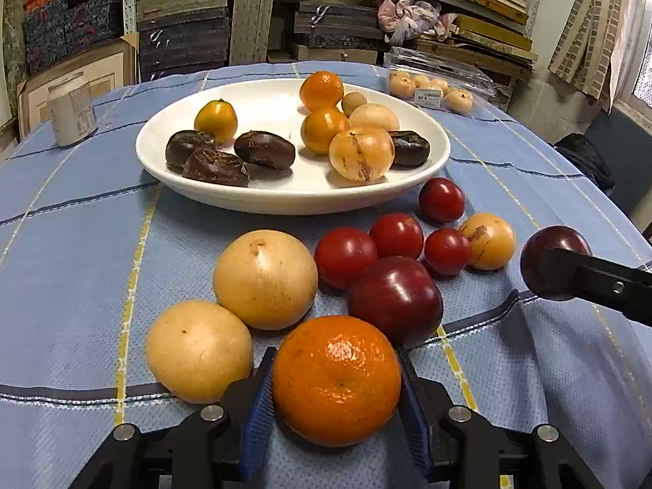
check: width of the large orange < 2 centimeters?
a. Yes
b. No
b
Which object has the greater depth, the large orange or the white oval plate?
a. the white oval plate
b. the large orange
a
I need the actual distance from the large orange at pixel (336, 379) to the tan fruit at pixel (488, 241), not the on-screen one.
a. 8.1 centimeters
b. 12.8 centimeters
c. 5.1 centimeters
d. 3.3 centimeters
b
